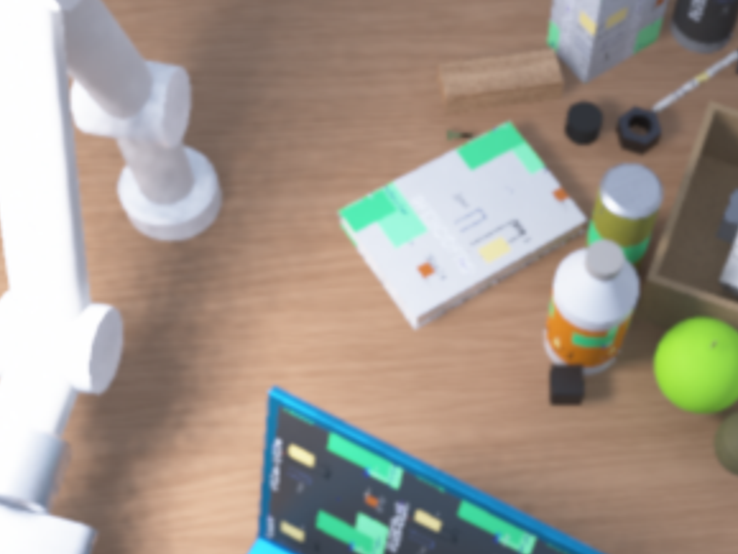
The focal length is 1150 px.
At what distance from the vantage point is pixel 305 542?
90.3 centimetres

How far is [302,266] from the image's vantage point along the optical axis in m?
1.063

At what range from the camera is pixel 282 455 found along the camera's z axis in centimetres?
84.2

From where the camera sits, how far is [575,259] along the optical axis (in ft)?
3.000

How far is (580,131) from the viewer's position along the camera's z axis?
109.0 centimetres
